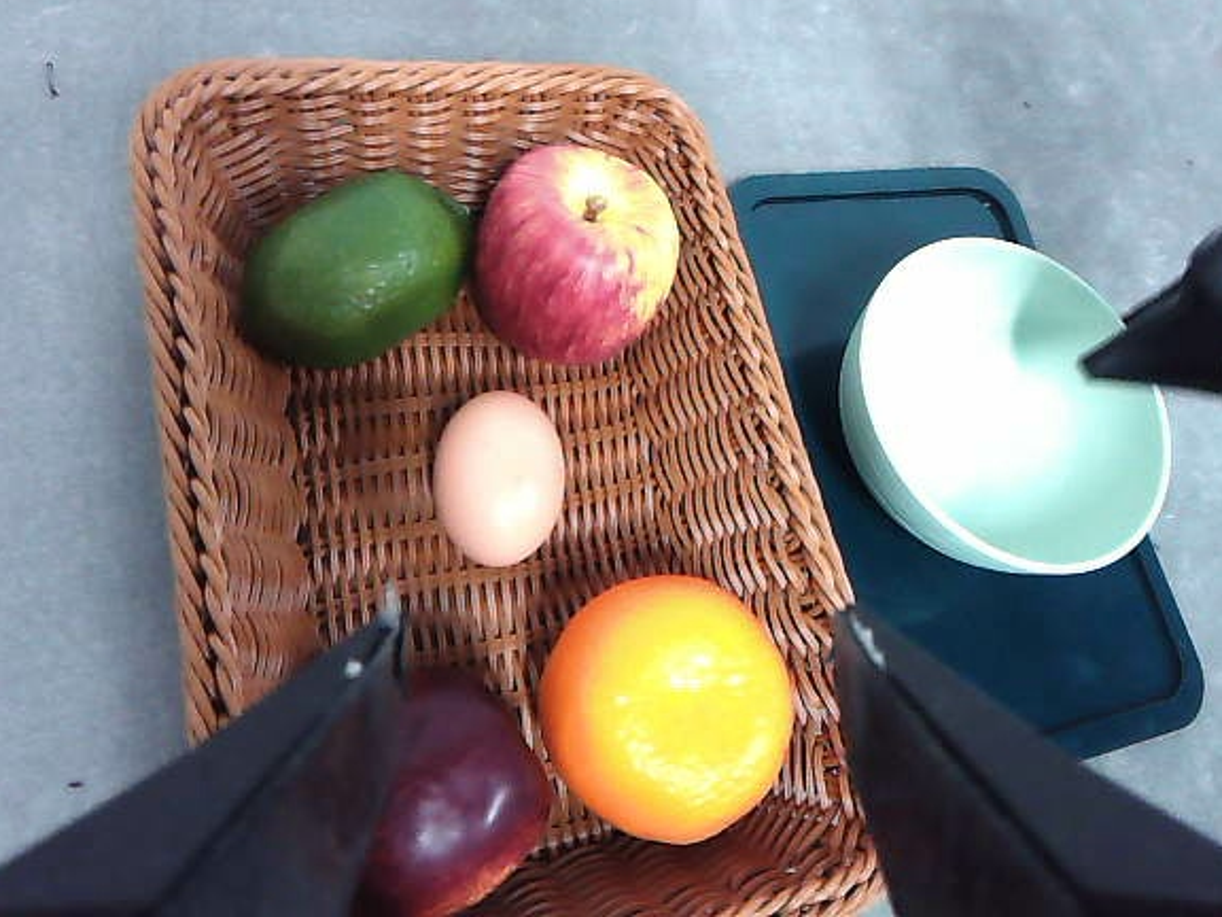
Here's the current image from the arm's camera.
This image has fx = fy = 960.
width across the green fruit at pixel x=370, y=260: 2 in
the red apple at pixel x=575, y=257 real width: 3 in
